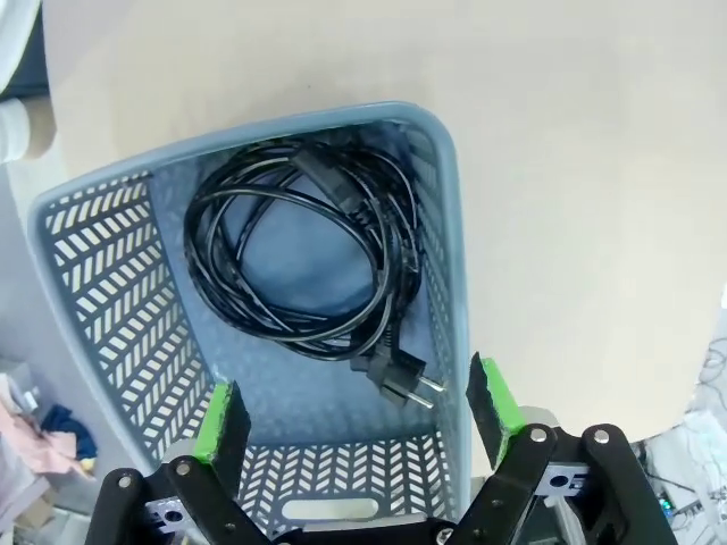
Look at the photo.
camera to the grey plastic basket at pixel (451, 227) distance pls
Give it in centimetres. Roughly is fine. Answer: 16 cm
Camera-to-spot at pixel (665, 50) range in centimetres? Roughly is fine. Answer: 22 cm
How far are the spot at pixel (569, 223) and the grey plastic basket at pixel (451, 227) from each other in centimetres? Roughly is fine. Answer: 17 cm
